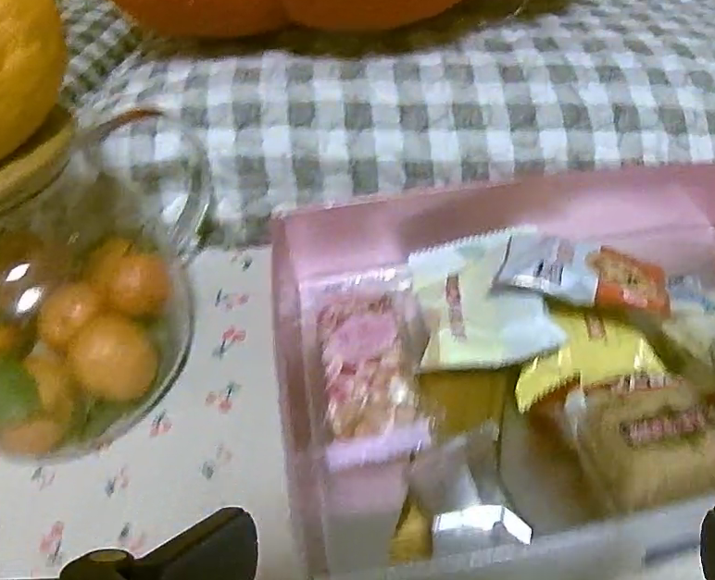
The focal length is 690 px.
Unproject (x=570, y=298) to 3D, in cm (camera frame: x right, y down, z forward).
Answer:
(8.5, 0.3, 26.6)

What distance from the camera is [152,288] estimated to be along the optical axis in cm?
30.7

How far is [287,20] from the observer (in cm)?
39.3

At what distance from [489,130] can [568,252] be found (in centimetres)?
11.4

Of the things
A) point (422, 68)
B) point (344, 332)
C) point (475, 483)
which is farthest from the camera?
point (422, 68)

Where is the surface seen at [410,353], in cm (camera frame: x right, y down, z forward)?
(2.1, 2.6, 27.6)

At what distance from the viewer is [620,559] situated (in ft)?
0.66

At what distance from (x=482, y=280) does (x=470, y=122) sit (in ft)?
0.38

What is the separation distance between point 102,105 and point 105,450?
224mm

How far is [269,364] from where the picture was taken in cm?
31.8

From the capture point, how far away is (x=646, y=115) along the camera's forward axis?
14.58 inches

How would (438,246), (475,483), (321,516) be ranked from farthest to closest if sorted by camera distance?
(438,246)
(321,516)
(475,483)

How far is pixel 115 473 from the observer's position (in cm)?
28.0

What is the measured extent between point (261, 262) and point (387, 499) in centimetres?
16.4

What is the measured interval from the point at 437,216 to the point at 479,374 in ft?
0.31

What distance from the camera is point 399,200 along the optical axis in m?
0.34

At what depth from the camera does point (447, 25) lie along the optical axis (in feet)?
1.41

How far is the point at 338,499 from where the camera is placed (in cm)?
25.5

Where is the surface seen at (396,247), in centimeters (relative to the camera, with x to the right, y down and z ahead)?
(2.0, -2.2, 35.2)

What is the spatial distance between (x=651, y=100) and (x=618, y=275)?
6.48 inches

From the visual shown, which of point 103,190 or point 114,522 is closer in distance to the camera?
point 114,522

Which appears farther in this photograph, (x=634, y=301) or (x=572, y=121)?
(x=572, y=121)
